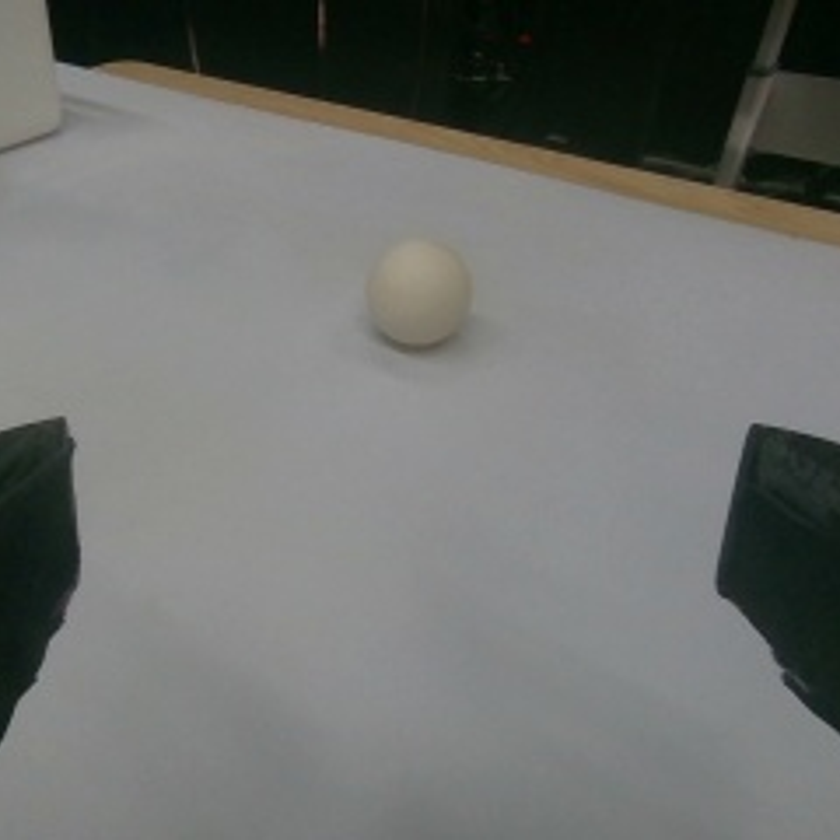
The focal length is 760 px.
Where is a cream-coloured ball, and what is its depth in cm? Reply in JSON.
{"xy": [421, 278], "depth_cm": 27.3}
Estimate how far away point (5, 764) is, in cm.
16.9
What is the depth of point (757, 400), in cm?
26.8
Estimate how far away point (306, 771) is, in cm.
16.7
